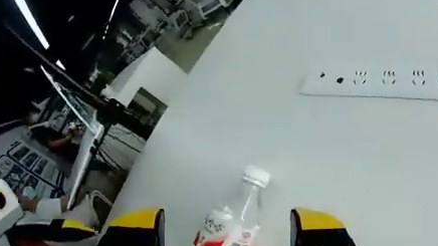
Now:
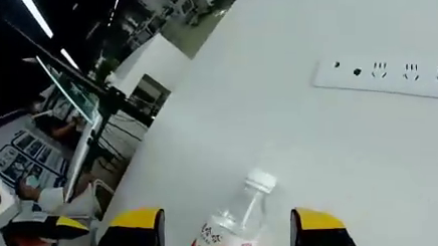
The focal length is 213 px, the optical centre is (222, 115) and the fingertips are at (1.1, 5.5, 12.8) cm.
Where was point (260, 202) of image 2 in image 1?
[256, 197]
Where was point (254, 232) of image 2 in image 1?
[252, 223]
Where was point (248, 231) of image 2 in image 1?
[247, 222]
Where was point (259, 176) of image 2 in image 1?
[254, 172]
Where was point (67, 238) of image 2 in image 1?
[73, 240]
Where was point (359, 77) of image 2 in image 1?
[342, 85]
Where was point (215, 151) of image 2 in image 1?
[212, 156]
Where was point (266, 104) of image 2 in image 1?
[259, 113]
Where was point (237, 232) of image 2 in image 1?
[237, 222]
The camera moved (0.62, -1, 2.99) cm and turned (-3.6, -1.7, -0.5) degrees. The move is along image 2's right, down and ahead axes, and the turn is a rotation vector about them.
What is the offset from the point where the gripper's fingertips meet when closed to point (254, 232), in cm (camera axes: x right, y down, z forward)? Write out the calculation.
Same point in image 1: (252, 223)
Lens distortion: too large to triangulate
Depth: about 17.8 cm
Right of the camera: about 3.1 cm
Down from the camera: about 11.1 cm
Offset = (right, down, depth) - fingertips = (3.1, 11.1, 17.8) - (1.1, 5.5, 12.8) = (2.0, 5.6, 5.0) cm
Between the fingers? no
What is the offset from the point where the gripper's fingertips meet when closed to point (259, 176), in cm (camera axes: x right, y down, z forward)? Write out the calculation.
Same point in image 1: (254, 172)
Lens distortion: small
Without the rotation = (254, 172) rotated by (3.6, 1.7, 0.5) degrees = (260, 158)
Shift in y = 158 - 176 = -18 px
Pixels from centre = 158 - 115 = 43 px
Depth = (focal length * move down - pixels from centre * move ahead) / shift = (213 * (-1) - 43 * 2.99) / (-18) = (-213 - 128.57) / (-18) = -341.57 / (-18) = 19.0 cm
Right of the camera: about 3.5 cm
Down from the camera: about 5.7 cm
Offset = (right, down, depth) - fingertips = (3.5, 5.7, 19.0) - (1.1, 5.5, 12.8) = (2.4, 0.2, 6.2) cm
Between the fingers? no
